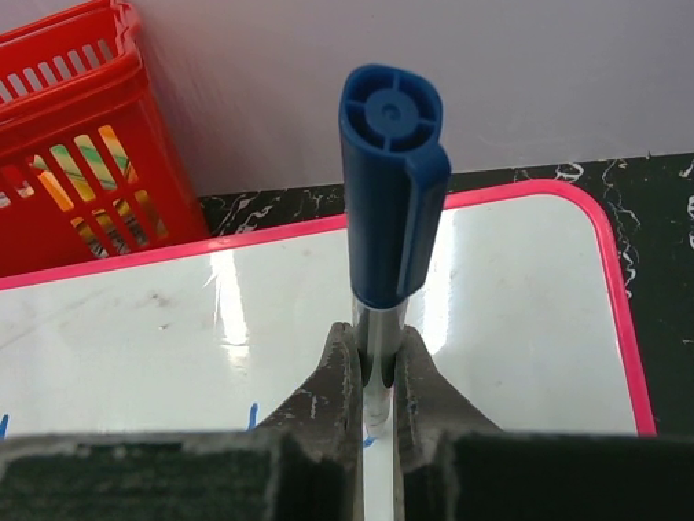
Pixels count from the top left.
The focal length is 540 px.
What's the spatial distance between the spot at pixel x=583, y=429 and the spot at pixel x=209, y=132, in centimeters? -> 56.4
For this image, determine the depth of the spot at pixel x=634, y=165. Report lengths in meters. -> 0.499
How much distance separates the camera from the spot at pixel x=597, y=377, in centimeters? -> 18.2
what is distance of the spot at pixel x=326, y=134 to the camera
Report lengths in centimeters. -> 59.9
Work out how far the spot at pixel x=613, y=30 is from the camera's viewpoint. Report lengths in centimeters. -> 44.3
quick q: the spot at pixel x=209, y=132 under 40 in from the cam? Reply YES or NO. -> YES
